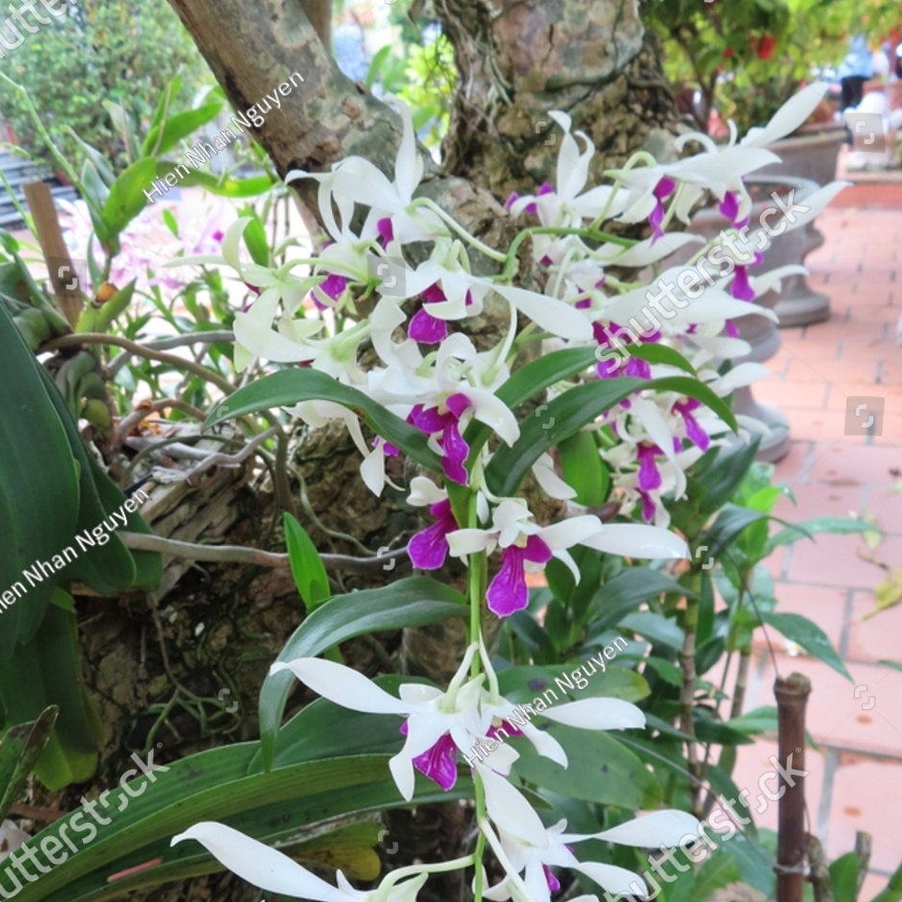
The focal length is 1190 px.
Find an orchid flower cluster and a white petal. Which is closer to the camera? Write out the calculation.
Orchid flower cluster: at (472, 521), depth ≈ 29.4 cm
White petal: at (259, 863), depth ≈ 24.8 cm
Comparison: 24.8 < 29.4
Answer: white petal
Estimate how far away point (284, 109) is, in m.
0.387
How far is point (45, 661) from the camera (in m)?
0.370
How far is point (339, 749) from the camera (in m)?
0.325
